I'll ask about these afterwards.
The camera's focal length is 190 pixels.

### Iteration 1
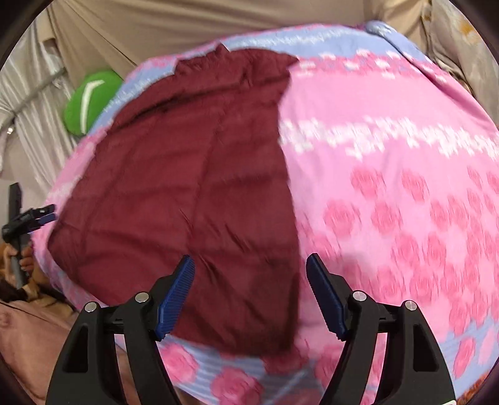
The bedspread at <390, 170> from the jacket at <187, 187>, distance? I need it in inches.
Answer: 9.3 inches
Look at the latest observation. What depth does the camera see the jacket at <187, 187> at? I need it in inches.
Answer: 9.0 inches
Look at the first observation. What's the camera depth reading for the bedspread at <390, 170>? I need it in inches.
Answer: 6.2 inches

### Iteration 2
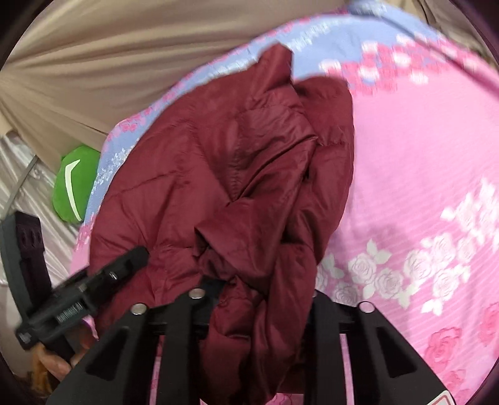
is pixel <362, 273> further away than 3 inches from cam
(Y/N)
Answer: Y
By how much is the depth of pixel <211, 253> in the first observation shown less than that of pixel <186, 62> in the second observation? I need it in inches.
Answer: 8.8 inches
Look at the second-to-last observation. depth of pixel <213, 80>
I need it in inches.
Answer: 13.9 inches
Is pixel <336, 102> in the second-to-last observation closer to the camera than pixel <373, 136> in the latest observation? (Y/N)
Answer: N
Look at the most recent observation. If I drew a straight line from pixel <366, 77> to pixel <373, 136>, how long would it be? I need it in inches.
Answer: 4.6 inches
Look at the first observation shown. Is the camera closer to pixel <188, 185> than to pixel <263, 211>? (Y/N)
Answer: N
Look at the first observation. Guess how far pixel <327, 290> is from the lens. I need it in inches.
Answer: 3.1 inches
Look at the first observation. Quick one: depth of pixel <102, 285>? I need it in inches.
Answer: 7.3 inches
